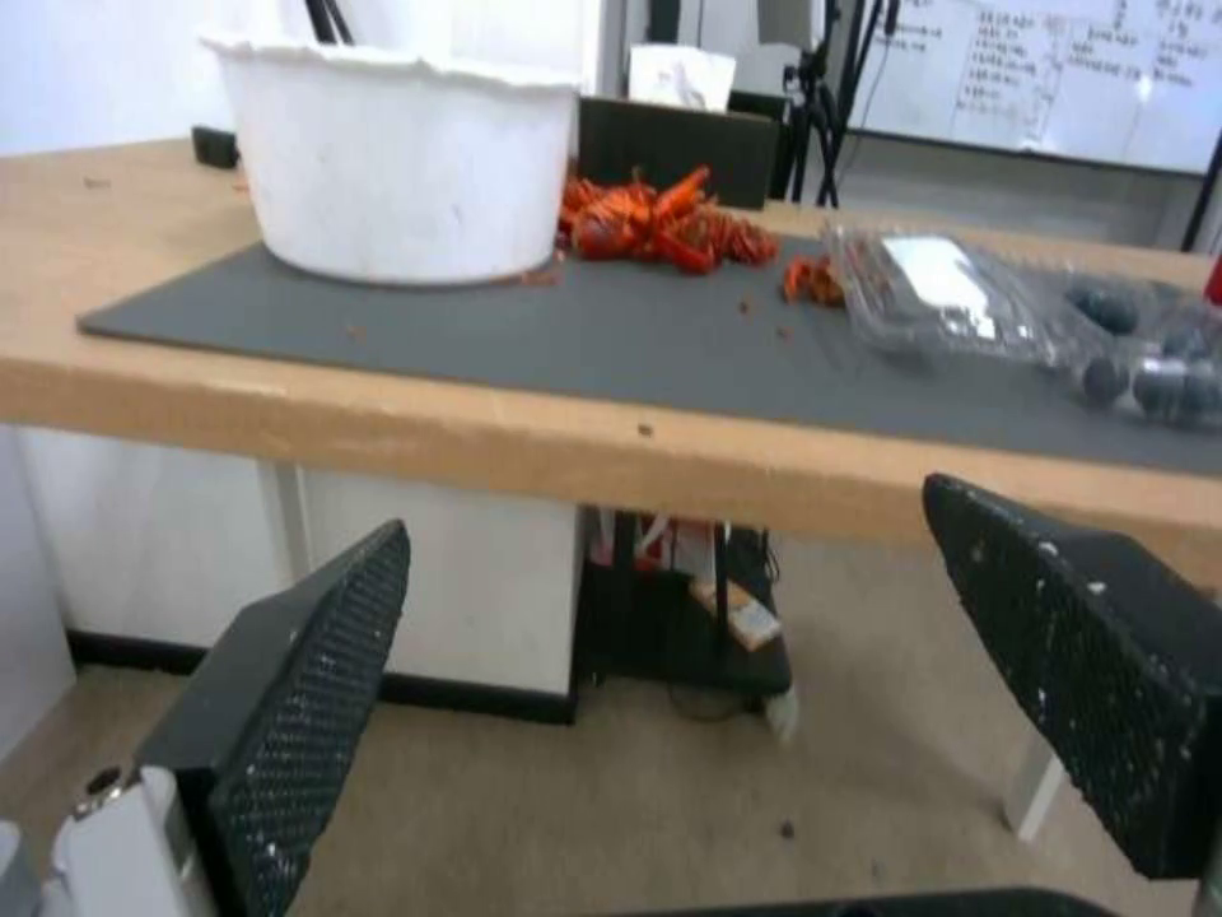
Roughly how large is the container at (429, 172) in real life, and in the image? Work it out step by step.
Physical span ≈ 18.3 cm
Opposite edges: (240, 148), (561, 190)
Span in pixels = √((561 − 240)² + (190 − 148)²) = 324 px
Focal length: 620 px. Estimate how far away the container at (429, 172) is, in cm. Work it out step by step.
Depth = focal length × physical span / span in pixels = 620 × 18.3 / 324 = 35.0 cm
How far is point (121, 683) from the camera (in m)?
1.191
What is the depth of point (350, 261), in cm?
34.2
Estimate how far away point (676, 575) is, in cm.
138.1
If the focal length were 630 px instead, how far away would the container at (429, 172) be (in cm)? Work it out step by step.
Depth = focal length × physical span / span in pixels = 630 × 18.3 / 324 = 35.6 cm
